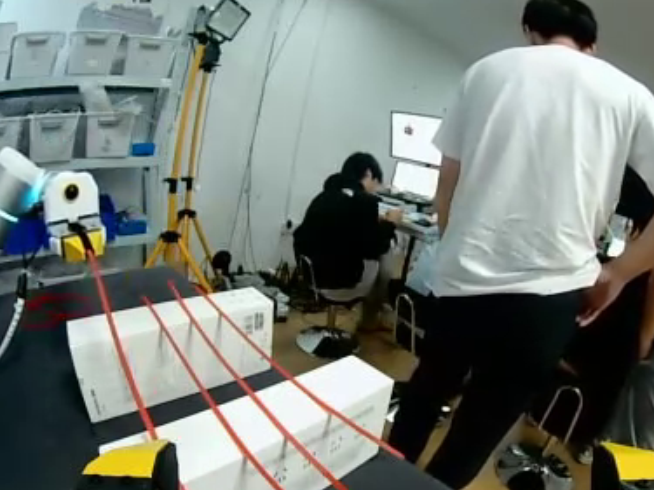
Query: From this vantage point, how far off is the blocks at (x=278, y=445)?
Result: 25cm.
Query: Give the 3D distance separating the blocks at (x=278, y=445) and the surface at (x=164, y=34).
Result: 258cm.
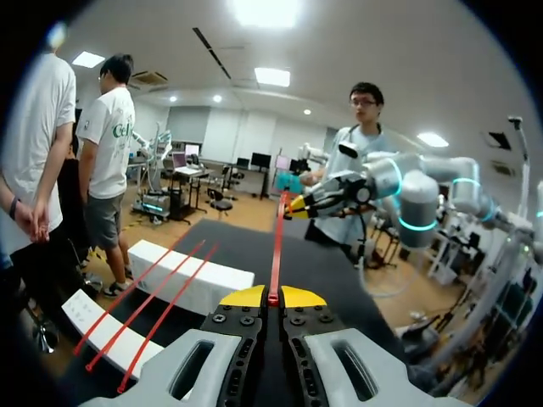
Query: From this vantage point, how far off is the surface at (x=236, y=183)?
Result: 426cm.
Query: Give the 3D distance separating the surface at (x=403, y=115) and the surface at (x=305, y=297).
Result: 379cm.
